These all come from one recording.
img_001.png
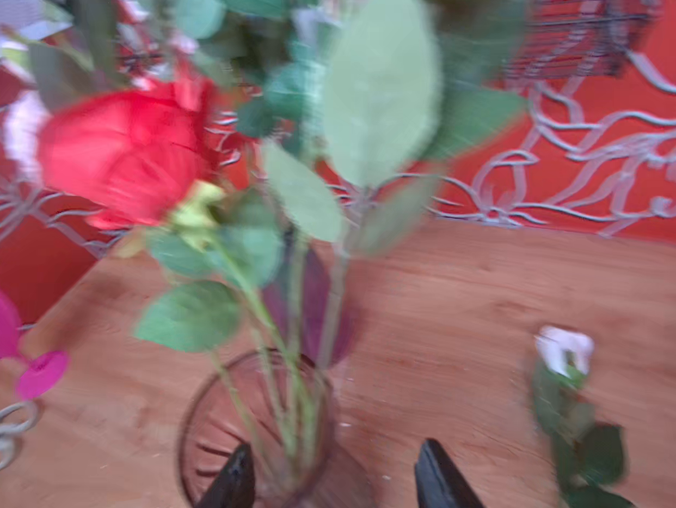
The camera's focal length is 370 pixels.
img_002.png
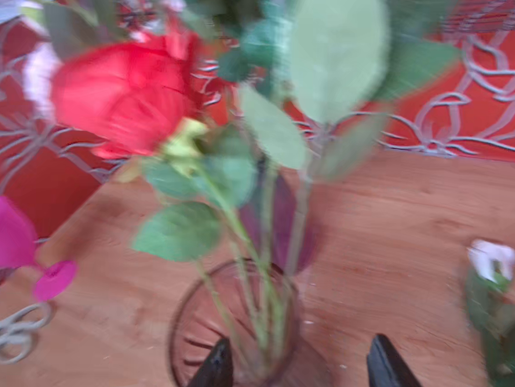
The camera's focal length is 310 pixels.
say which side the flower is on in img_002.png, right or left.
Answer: Left.
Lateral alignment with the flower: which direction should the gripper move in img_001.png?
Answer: Left.
